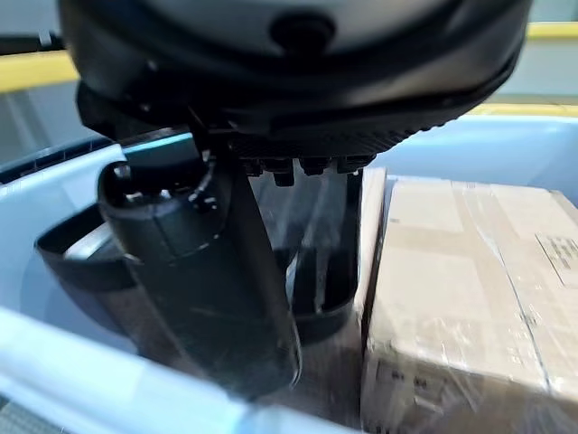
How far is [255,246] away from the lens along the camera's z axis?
0.076 metres

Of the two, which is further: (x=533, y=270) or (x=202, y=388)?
(x=533, y=270)

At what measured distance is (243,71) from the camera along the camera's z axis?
50mm

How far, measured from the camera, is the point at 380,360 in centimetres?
18.3

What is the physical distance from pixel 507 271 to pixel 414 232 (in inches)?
3.21

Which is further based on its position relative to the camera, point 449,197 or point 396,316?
point 449,197

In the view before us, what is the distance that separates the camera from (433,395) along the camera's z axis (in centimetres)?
17.9

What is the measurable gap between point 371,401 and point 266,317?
6.91 inches

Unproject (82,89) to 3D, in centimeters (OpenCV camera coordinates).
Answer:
(-4.5, -2.9, 5.9)

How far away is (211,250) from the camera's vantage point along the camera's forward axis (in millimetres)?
68

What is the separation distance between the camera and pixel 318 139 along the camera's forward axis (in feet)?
0.215

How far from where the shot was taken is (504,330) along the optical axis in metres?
0.188

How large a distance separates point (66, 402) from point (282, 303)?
0.132 m

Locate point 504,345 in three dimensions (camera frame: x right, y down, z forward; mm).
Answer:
(141, 79, 179)

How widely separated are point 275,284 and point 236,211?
0.027 meters

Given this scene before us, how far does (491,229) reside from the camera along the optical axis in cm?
28.0

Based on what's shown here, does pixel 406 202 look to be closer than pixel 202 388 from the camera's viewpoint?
No

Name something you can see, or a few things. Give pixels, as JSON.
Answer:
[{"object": "carton", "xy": [461, 271]}]
